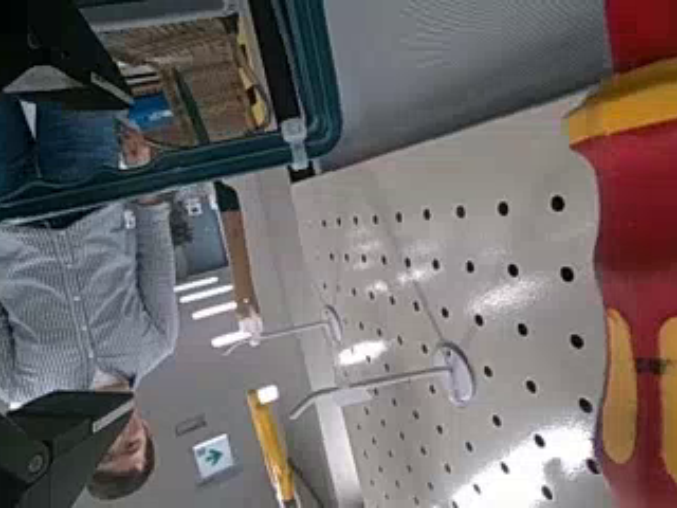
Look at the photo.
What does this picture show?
It shows a tilted view of a pale board full of holes with metal hooks on it, a red and yellow object at one edge, and a person in a patterned button-up shirt in the background.
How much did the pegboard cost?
Can't tell from the photo.
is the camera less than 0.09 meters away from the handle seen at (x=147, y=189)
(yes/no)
No
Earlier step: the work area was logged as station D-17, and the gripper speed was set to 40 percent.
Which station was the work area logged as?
The work area was logged as station D-17.
